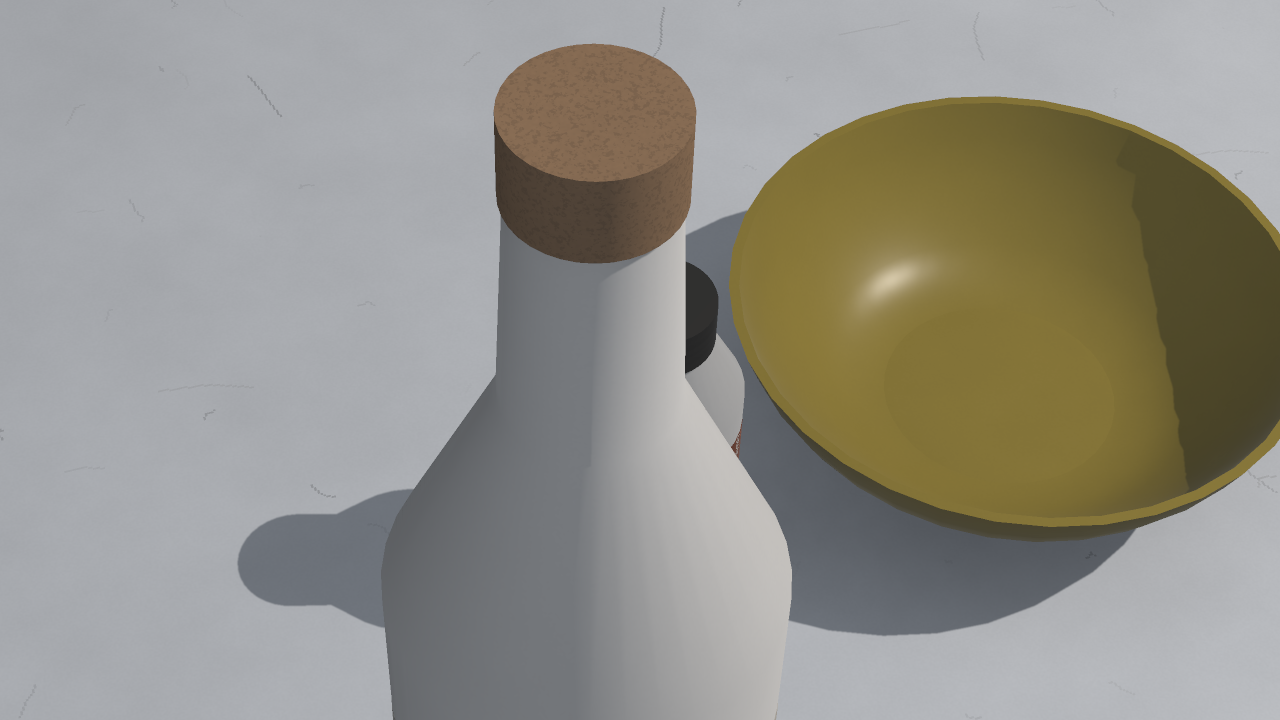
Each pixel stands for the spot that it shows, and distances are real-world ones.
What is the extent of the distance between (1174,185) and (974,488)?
0.12 m

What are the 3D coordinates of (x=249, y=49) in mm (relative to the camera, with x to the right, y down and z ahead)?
(-134, -107, 802)

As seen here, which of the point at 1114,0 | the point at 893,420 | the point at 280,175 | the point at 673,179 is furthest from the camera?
the point at 1114,0

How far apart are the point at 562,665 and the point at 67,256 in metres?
0.39

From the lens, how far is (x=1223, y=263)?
2.307 ft

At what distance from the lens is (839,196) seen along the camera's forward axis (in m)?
0.72

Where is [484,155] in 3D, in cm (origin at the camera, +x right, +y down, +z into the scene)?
(-5.1, -6.8, 77.1)

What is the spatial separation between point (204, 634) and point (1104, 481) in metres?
0.26

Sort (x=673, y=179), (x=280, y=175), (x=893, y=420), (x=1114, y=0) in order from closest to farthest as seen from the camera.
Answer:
(x=673, y=179)
(x=893, y=420)
(x=280, y=175)
(x=1114, y=0)

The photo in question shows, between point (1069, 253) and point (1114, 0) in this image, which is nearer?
point (1069, 253)

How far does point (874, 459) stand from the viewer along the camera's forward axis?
0.68 meters

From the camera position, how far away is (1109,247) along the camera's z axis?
0.73 metres

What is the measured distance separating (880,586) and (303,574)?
0.535 feet

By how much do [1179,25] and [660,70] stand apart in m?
0.52

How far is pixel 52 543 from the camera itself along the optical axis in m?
0.66

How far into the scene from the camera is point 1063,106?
724 millimetres

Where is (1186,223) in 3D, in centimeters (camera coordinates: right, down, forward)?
(16.7, -4.2, 71.3)

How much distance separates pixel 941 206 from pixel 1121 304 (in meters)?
0.06

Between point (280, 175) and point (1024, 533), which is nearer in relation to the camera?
point (1024, 533)

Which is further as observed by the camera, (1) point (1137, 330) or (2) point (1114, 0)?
(2) point (1114, 0)

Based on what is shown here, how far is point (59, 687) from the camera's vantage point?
63.0 centimetres

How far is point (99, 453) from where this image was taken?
68.3cm

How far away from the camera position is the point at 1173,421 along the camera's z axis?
69.0cm
